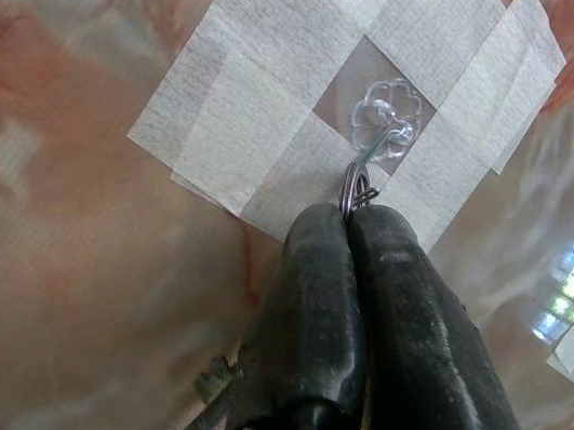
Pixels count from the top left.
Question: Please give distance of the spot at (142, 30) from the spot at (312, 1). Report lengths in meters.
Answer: About 0.039 m.

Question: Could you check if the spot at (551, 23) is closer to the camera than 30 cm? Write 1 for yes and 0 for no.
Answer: 1

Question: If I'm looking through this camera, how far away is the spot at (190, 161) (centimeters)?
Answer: About 10.3 cm.

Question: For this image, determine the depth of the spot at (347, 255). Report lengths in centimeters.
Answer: About 7.9 cm.

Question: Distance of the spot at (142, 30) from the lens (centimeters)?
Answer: About 8.9 cm.

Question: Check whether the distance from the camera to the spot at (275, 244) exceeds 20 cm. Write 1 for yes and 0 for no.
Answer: 0

